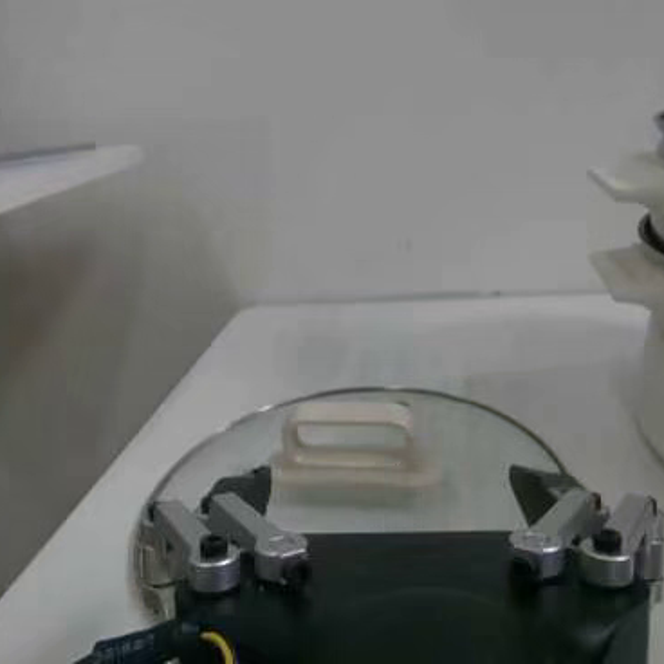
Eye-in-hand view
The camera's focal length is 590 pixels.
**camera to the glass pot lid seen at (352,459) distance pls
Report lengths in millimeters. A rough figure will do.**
About 375 mm.

